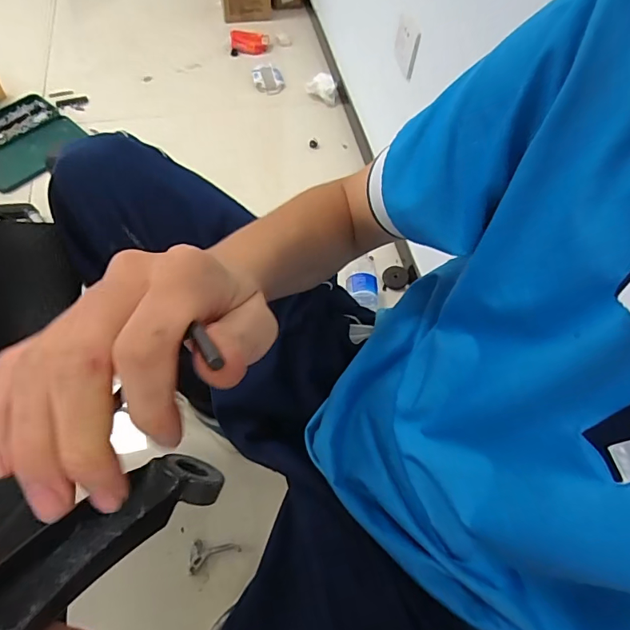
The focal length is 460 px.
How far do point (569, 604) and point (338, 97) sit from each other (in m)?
1.22

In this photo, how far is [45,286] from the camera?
410 millimetres

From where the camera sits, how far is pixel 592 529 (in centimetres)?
24.3

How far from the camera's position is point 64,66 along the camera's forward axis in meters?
1.24

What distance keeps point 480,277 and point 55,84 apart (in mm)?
1376

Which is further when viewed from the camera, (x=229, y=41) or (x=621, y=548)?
(x=229, y=41)

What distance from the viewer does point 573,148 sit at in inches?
9.32

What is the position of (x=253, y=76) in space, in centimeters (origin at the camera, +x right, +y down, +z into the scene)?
(-16.5, -64.3, 124.3)

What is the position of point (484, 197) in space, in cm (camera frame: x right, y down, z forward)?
(10.6, -7.4, 28.9)

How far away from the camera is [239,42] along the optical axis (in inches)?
52.48

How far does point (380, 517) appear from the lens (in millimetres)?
376

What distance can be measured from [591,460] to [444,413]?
0.370 ft

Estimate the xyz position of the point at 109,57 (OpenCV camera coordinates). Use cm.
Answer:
(-56.4, -70.6, 126.4)

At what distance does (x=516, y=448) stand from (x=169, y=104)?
1.29m

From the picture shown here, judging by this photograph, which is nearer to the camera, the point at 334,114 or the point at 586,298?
the point at 586,298

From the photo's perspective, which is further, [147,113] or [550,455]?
[147,113]

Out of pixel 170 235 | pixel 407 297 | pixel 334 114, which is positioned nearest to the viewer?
pixel 170 235

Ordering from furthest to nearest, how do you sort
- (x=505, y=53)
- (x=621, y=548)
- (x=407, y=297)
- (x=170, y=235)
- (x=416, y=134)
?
(x=407, y=297) → (x=170, y=235) → (x=416, y=134) → (x=505, y=53) → (x=621, y=548)

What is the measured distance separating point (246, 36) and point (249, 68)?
89mm

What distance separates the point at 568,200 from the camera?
24.3cm

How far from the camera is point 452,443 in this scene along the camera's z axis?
0.35 m

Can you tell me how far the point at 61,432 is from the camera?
5.55 inches

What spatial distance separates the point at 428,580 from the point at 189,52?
145.0cm
